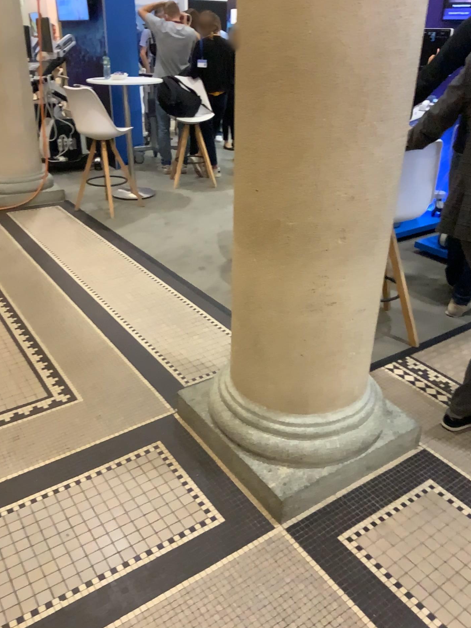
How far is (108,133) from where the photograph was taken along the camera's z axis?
4564 mm

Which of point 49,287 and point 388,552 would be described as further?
point 49,287

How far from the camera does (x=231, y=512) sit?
72.6 inches

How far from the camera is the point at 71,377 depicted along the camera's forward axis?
2541 mm

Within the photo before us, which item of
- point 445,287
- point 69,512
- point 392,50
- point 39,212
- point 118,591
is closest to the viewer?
point 392,50

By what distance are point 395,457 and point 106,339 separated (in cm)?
158

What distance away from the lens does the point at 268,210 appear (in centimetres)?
160

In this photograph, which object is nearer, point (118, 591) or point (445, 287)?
point (118, 591)

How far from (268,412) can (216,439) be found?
10.8 inches

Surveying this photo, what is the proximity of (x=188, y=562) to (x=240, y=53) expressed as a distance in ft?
4.96

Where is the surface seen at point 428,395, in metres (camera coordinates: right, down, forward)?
(0.89, 0.37, 2.46)

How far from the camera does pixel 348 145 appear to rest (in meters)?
1.47

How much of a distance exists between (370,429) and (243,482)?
507mm

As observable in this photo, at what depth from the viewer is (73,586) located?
160cm

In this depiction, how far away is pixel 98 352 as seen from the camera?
2745mm

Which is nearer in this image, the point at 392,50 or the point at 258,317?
the point at 392,50

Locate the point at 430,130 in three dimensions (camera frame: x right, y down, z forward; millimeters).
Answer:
(729, -686, 1990)

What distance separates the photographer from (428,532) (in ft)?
5.84

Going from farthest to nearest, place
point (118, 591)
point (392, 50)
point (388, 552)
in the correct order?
point (388, 552), point (118, 591), point (392, 50)

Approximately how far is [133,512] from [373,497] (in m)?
0.85

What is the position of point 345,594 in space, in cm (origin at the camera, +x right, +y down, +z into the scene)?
(32, 82, 157)

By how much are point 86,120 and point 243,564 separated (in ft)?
12.8

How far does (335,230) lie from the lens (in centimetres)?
158
